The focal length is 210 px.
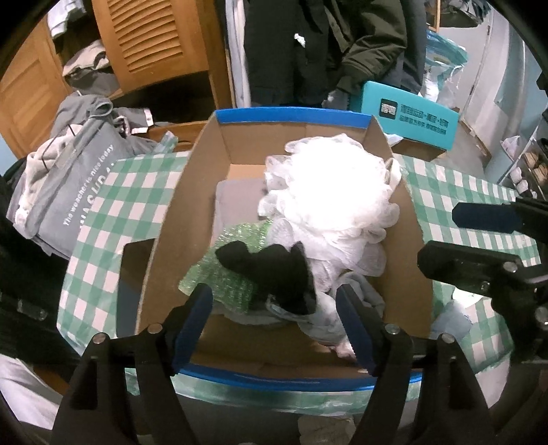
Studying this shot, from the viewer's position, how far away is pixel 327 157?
0.19 m

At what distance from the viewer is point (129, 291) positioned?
0.824ft

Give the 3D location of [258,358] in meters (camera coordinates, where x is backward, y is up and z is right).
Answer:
(-0.206, -0.145, -0.016)

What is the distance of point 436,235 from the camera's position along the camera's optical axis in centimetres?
26.5

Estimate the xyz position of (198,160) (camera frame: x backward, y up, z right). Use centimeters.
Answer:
(-23.0, 8.4, -8.9)

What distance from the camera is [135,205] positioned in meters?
0.33

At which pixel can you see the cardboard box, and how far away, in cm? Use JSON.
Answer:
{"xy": [164, 239], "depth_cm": 17.1}

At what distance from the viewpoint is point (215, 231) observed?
0.27m

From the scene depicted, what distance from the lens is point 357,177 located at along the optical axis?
0.18m

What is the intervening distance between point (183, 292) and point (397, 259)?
0.733 ft

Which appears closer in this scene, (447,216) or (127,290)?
(127,290)

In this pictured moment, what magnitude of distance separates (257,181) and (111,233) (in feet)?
0.93

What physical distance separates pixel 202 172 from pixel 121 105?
2.770 ft

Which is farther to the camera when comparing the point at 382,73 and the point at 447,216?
the point at 382,73

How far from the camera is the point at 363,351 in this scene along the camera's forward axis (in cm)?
6.9

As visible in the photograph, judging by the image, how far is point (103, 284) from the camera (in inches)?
10.11

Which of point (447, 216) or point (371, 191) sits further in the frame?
point (447, 216)

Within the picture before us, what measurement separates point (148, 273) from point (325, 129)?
0.28 metres
